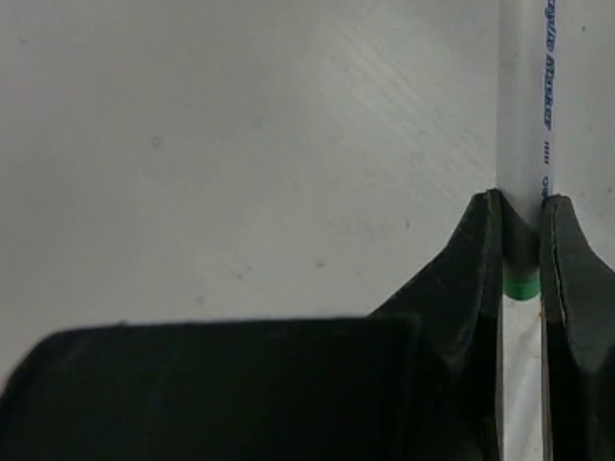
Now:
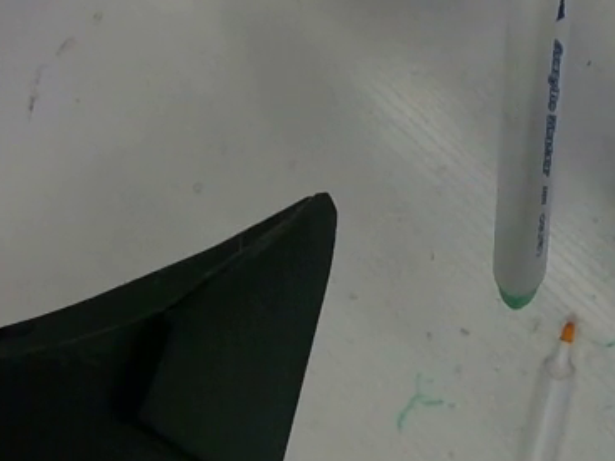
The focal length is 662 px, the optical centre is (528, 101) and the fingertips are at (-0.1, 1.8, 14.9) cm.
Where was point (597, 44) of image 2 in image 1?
[592, 8]
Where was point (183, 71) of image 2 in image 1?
[140, 15]
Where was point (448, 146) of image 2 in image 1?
[428, 109]
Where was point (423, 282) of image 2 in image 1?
[396, 251]
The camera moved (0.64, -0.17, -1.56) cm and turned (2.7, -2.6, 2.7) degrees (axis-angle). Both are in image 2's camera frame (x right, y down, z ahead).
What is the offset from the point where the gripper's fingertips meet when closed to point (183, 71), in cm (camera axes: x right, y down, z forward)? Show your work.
Match in image 1: (140, 15)
Lens distortion: small
With the camera's turn undone = (140, 15) rotated by (-2.7, 2.6, -2.7) degrees = (178, 65)
Parallax in y = 65 - 71 = -6 px, too small to triangulate
Estimated depth ~ 29.1 cm
Right of the camera = (x - centre x) * depth / focal length = (183 - 528) * 29.1 / 662 = -15.2 cm
Down from the camera = (y - centre y) * depth / focal length = (71 - 101) * 29.1 / 662 = -1.3 cm
From the fingertips = (right, down, depth) - fingertips = (-15.2, -1.3, 29.1) - (-0.1, 1.8, 14.9) = (-15.1, -3.1, 14.2) cm
Between the fingers? no
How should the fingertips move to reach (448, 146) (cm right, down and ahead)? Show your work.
Match in image 1: (428, 109)
Lens distortion: small
With the camera's turn undone = (428, 109) rotated by (-2.7, 2.6, -2.7) degrees = (460, 144)
Parallax in x = 460 - 448 = 12 px
Pixels from centre = 460 - 528 = -68 px
Depth = (focal length * move right - pixels from centre * move ahead) / parallax = (662 * 0.64 - (-68) * (-1.56)) / 12 = (423.68 - 106.08) / 12 = 317.6 / 12 = 26.5 cm
Right of the camera = (x - centre x) * depth / focal length = (448 - 528) * 26.5 / 662 = -3.2 cm
Down from the camera = (y - centre y) * depth / focal length = (146 - 101) * 26.5 / 662 = 1.8 cm
From the fingertips = (right, down, depth) - fingertips = (-3.2, 1.8, 26.5) - (-0.1, 1.8, 14.9) = (-3.1, 0.0, 11.6) cm
Between the fingers? no
